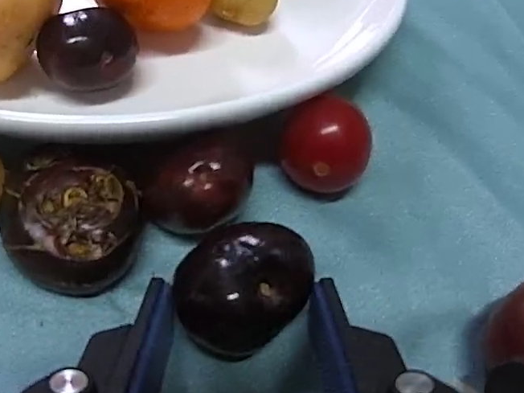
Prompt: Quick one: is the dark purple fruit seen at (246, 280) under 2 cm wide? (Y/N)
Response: N

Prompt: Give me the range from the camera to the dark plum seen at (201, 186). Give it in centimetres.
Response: Looks like 12.5 cm.

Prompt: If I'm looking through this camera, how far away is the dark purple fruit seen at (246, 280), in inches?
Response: Its depth is about 4.3 in.

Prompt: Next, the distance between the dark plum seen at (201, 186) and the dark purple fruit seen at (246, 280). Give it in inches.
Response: Roughly 1.1 in in a straight line.

